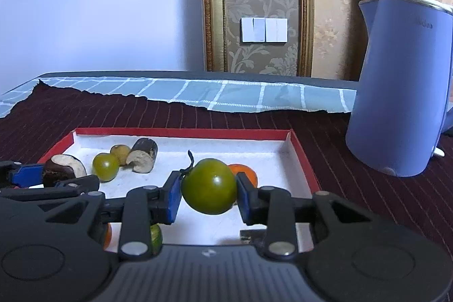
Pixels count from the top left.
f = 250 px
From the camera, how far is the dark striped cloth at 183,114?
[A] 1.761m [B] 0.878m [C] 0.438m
[C] 0.438m
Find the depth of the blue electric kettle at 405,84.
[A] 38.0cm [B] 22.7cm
[B] 22.7cm
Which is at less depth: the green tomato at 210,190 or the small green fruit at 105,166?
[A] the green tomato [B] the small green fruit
[A] the green tomato
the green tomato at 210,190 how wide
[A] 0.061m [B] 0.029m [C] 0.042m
[B] 0.029m
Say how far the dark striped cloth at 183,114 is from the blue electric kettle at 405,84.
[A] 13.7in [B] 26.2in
[A] 13.7in
